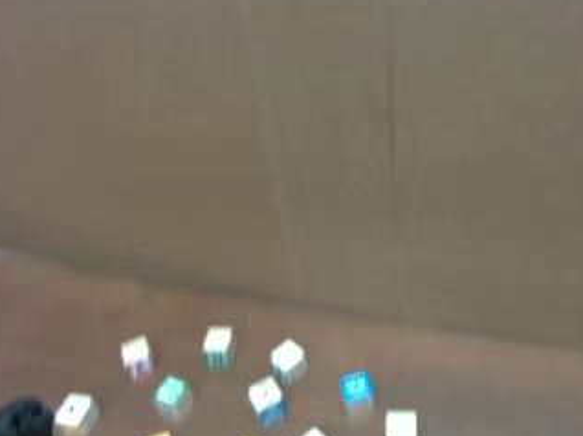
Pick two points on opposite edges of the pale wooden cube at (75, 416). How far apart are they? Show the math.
Physical size ≈ 4.7 cm
Edges: (64, 434), (88, 396)
Size in the image = √((88 - 64)² + (434 - 396)²) = 45 px
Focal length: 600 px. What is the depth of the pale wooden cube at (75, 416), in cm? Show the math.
Depth = focal length × physical size / size in the image = 600 × 4.7 / 45 = 62.7 cm
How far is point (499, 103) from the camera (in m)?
0.55
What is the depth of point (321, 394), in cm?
68.2
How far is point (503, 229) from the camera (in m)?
0.64
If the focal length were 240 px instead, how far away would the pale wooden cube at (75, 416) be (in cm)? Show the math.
Depth = focal length × physical size / size in the image = 240 × 4.7 / 45 = 25.1 cm
